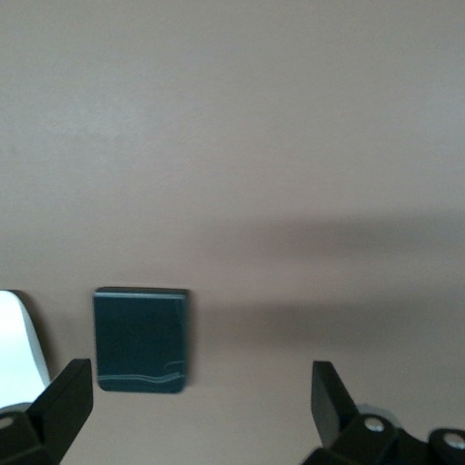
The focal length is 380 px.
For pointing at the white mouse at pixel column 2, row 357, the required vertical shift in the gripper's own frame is down.
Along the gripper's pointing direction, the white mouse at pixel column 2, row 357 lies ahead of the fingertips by 127 millimeters.
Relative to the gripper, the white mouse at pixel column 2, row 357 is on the left.
